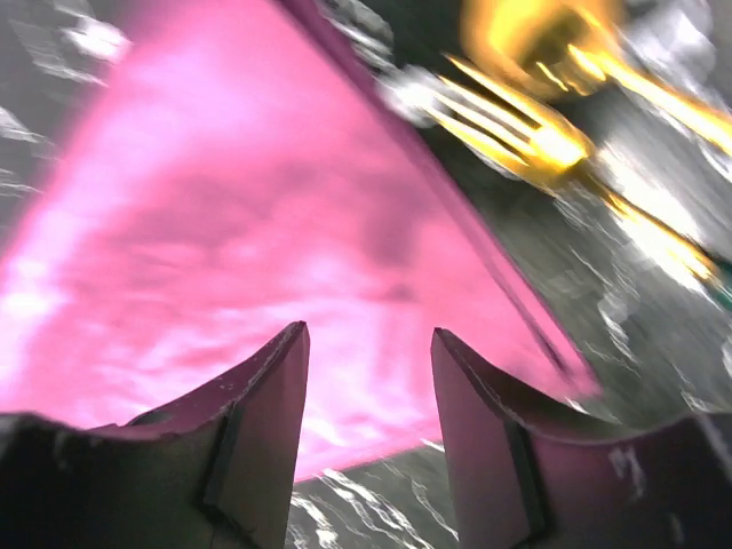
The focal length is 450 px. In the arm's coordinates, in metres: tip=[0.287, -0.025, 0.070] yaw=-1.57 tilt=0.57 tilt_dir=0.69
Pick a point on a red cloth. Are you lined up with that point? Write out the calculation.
Red cloth: pixel (232, 197)
Spot straight below the gripper: (417, 268)
Gap right in the picture ~ -0.093 m
Gap up in the picture ~ 0.025 m
Picture right, in the arm's axes = (cos(yaw), sin(yaw)) = (cos(-1.57), sin(-1.57)) = (0.001, -1.000)
Picture up, in the arm's axes = (-sin(yaw), cos(yaw)) = (1.000, 0.001)
Move = gap right * picture right + gap up * picture up = -0.093 * (0.001, -1.000) + 0.025 * (1.000, 0.001) = (0.025, 0.093) m
Target = tip + move = (0.287, -0.025) + (0.025, 0.093) = (0.312, 0.068) m
Length of the move = sqrt(0.025**2 + 0.093**2) = 0.096 m
Lined up (within 0.02 m)? 0.096 >= 0.02, so no
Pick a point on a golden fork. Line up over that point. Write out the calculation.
Golden fork: pixel (527, 137)
Spot straight below the gripper: (417, 268)
Gap right in the picture ~ 0.040 m
Gap up in the picture ~ 0.058 m
Picture right, in the arm's axes = (cos(yaw), sin(yaw)) = (cos(-1.57), sin(-1.57)) = (0.001, -1.000)
Picture up, in the arm's axes = (-sin(yaw), cos(yaw)) = (1.000, 0.001)
Move = gap right * picture right + gap up * picture up = 0.040 * (0.001, -1.000) + 0.058 * (1.000, 0.001) = (0.058, -0.040) m
Target = tip + move = (0.287, -0.025) + (0.058, -0.040) = (0.345, -0.065) m
Length of the move = sqrt(0.058**2 + (-0.040)**2) = 0.070 m
Lined up before moving (within 0.02 m)? 0.070 >= 0.02, so no
